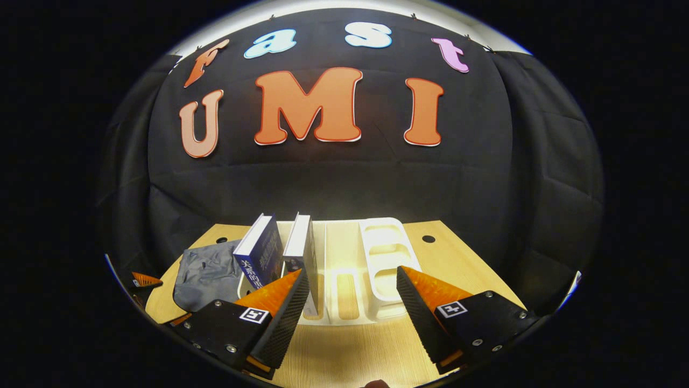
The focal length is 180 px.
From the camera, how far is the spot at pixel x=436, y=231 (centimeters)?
66.1 cm
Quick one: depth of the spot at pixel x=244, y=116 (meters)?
0.443 m
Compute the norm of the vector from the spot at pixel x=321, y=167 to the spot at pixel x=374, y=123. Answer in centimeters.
24.5 cm
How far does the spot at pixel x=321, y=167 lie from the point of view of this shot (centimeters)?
57.1 cm
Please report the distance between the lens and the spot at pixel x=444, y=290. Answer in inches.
3.4 in
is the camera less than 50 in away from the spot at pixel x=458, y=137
Yes
